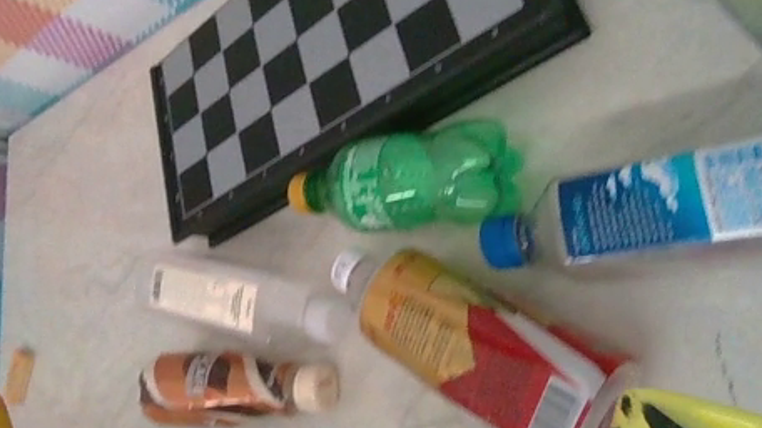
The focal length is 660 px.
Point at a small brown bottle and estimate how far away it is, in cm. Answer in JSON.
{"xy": [226, 385], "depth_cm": 47.5}
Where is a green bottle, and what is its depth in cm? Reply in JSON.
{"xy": [416, 178], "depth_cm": 38.4}
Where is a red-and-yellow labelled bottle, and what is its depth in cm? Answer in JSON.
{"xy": [483, 351], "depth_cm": 32.7}
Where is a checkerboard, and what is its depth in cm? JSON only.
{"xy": [341, 59], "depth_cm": 46.0}
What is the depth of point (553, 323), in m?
0.37
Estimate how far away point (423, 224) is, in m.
0.40
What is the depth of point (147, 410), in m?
0.51
